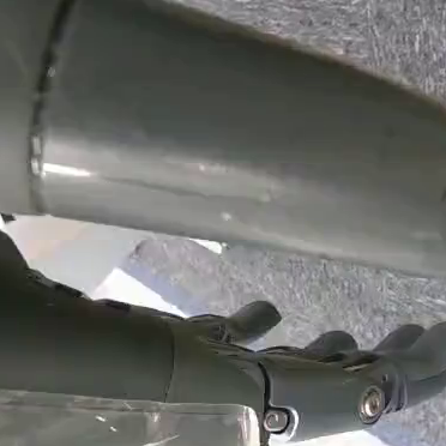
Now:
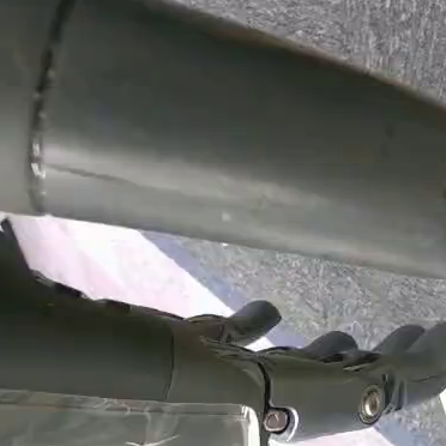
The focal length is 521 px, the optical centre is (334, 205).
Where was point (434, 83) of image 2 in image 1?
out of view
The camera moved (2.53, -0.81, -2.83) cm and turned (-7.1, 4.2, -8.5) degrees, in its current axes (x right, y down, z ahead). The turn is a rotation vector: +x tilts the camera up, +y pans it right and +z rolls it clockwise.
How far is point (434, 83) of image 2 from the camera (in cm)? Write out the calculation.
Match in image 1: out of view, so can't triangulate
Estimated depth ≈ 71.5 cm
